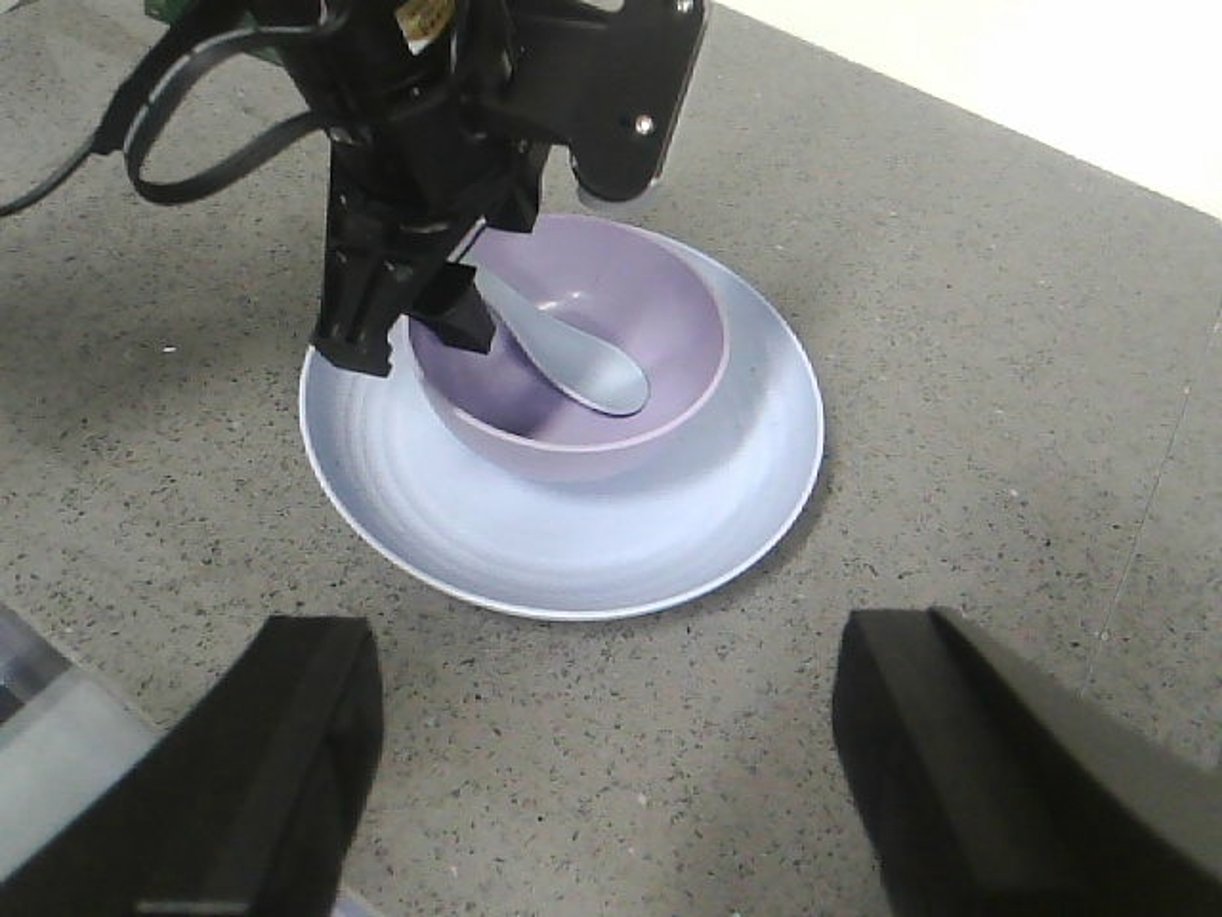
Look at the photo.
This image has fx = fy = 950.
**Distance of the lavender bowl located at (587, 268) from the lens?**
44.7 cm

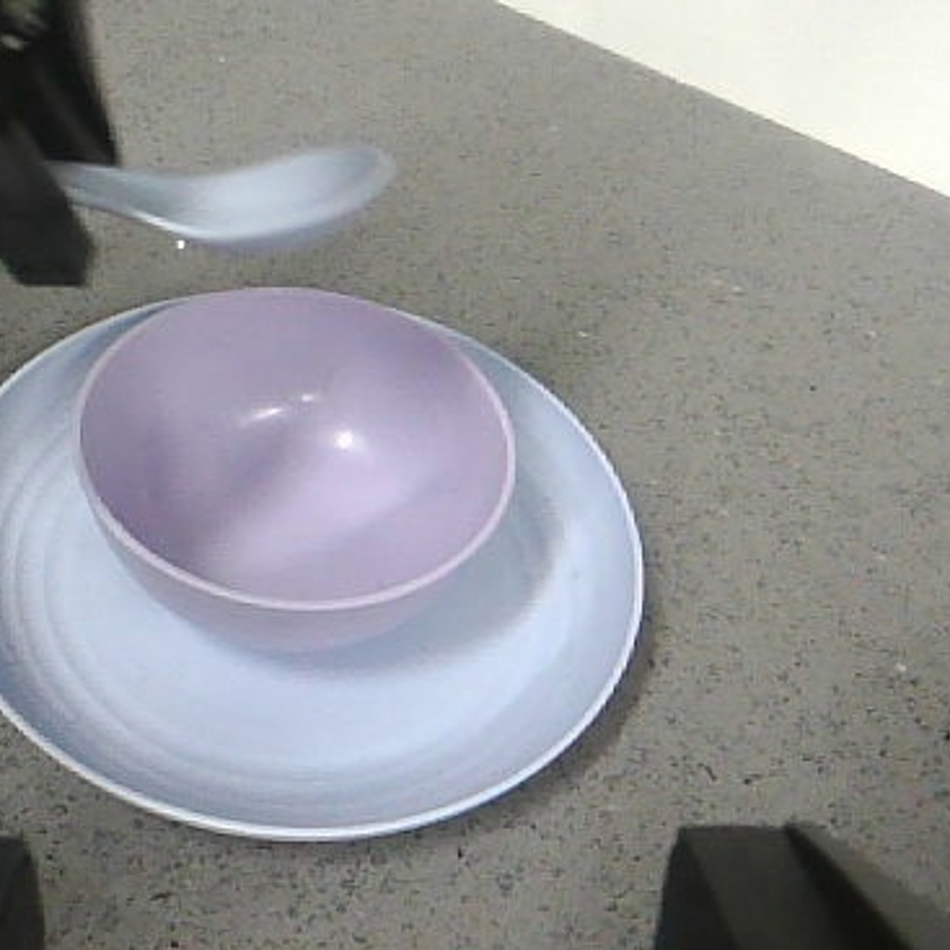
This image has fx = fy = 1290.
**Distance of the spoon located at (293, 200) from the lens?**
33.1 cm

